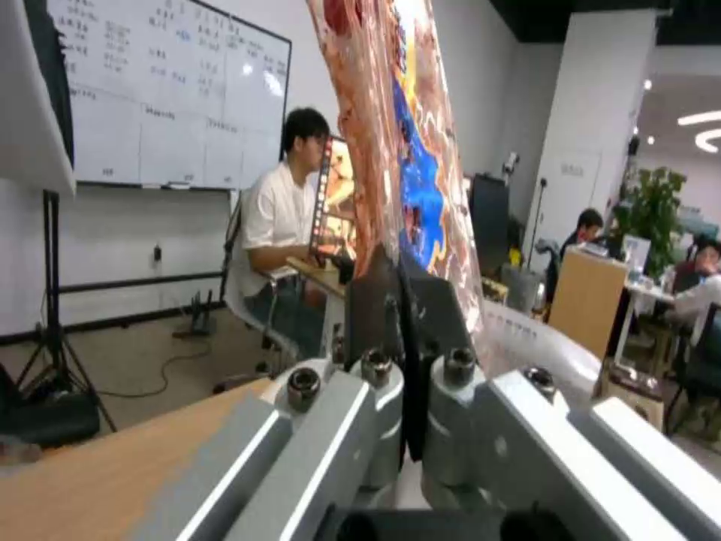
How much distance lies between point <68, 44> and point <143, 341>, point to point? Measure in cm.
144cm.
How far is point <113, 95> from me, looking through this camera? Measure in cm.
226cm.
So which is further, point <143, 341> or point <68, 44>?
Point <143, 341>.
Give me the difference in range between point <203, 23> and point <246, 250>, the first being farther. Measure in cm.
66cm.
